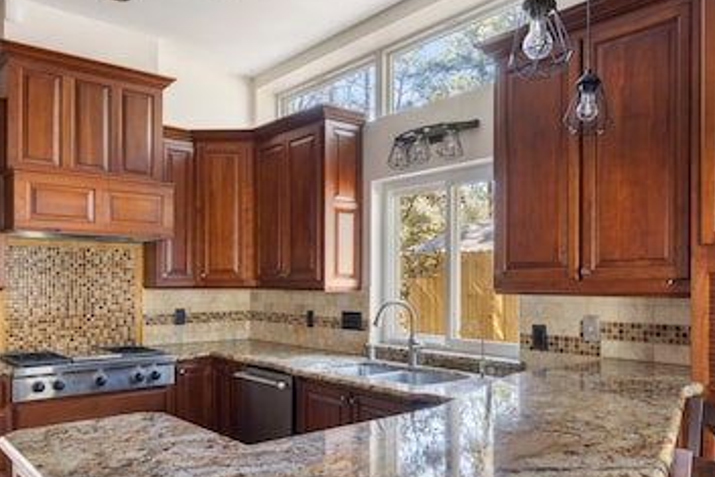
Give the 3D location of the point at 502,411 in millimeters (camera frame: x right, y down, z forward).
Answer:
(414, 490, 1700)

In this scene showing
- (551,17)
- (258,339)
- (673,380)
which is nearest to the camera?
(551,17)

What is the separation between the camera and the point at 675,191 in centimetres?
217

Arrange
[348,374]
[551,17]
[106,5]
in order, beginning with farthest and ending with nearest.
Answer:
1. [106,5]
2. [348,374]
3. [551,17]

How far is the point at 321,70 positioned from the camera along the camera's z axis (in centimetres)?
471

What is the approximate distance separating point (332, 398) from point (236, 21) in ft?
8.39

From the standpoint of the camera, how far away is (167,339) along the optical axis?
4.68 m

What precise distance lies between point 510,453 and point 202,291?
12.9 feet

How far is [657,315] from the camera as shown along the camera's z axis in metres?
2.57

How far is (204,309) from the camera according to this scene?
4881 millimetres

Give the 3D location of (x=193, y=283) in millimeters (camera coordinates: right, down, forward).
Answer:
(-1175, 330, 4496)

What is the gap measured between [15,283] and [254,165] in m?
1.74

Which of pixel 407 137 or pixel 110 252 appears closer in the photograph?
pixel 407 137

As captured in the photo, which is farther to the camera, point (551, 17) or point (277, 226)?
point (277, 226)

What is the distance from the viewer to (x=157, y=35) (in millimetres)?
4453

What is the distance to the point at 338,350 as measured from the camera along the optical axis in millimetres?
4158

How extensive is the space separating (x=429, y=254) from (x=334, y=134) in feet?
3.31

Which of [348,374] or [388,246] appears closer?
[348,374]

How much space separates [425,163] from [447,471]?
2656 millimetres

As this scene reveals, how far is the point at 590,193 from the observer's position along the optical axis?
2.43 m

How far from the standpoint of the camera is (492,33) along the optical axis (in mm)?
3496

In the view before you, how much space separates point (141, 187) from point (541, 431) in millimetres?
3222

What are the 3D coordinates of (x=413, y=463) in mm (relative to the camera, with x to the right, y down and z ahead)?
(111, 441, 1177)
